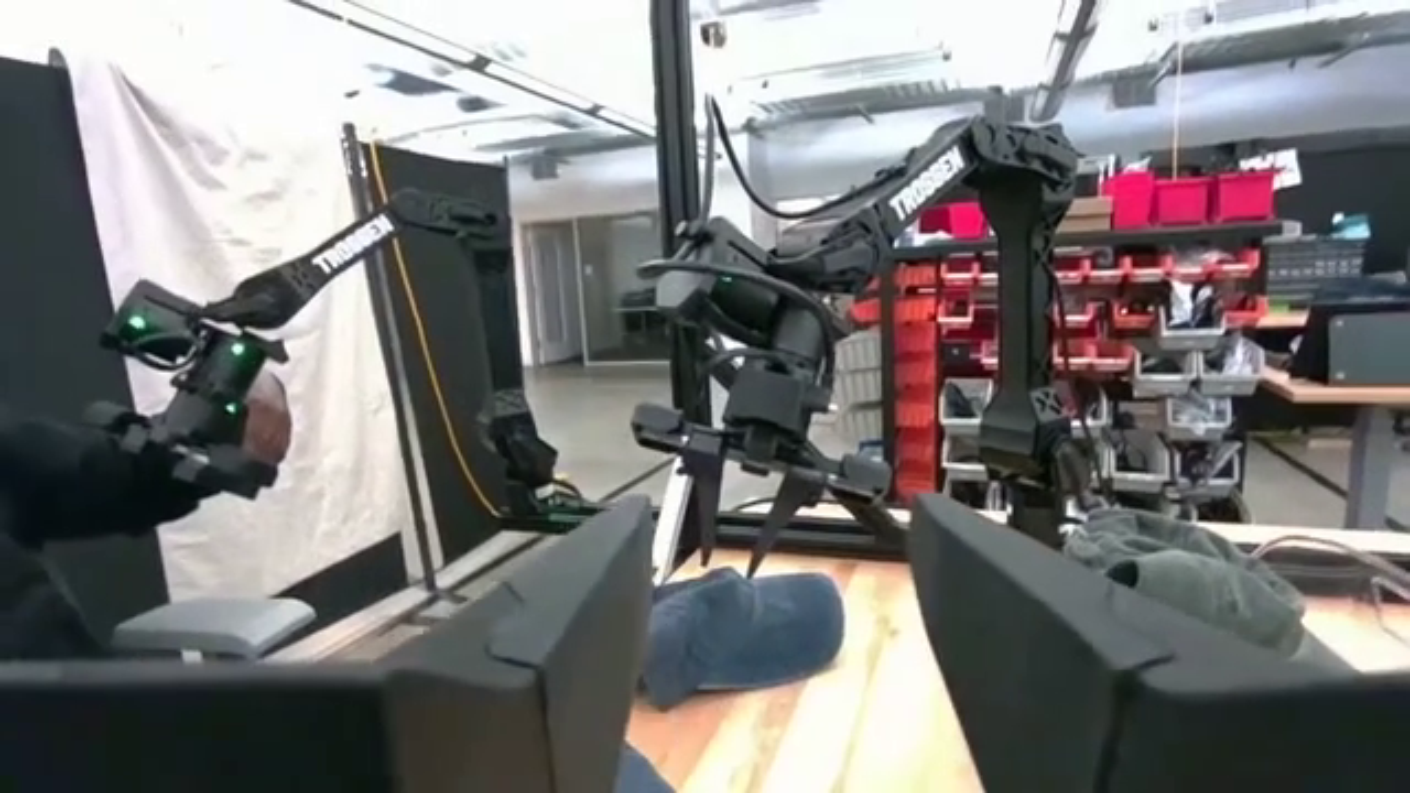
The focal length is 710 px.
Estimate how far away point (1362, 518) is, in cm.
206.5
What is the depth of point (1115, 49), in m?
4.093
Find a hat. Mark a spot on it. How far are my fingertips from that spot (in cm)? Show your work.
Where the fingertips would meet: at (777, 519), depth ~ 10.9 cm
Hat: at (745, 631), depth ~ 54.4 cm
Forward = object depth - fingertip depth = 54.4 - 10.9 = 43.5 cm
Right of the fingertips ~ 1.8 cm
Down from the fingertips ~ 16.0 cm
Distance = sqrt(forward**2 + right**2 + down**2) = sqrt(43.5**2 + 1.8**2 + 16.0**2) = 46.4 cm
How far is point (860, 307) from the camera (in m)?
2.772
